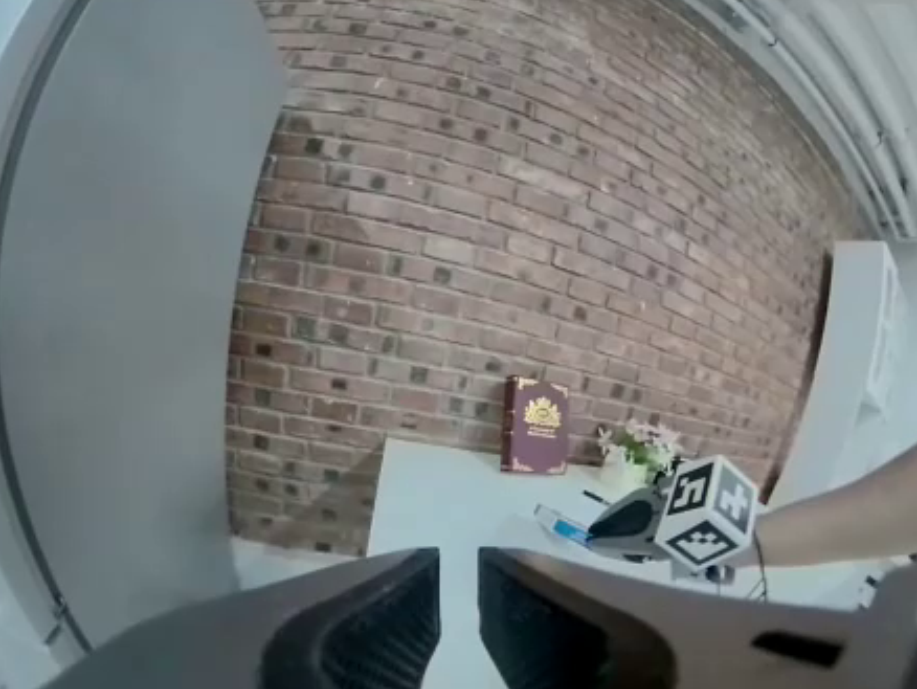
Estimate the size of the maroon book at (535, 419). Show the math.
Real size ≈ 20.8 cm
Endpoints: (533, 471), (538, 382)
Size in the image = √((538 − 533)² + (471 − 382)²) = 89 px
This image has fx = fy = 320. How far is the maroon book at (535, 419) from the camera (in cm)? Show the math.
Depth = focal length × real size / size in the image = 320 × 20.8 / 89 = 74.8 cm
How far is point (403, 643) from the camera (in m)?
0.08
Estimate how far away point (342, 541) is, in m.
0.80
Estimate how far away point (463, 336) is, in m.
0.72
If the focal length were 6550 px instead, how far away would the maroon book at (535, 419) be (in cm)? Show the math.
Depth = focal length × real size / size in the image = 6550 × 20.8 / 89 = 1530.8 cm
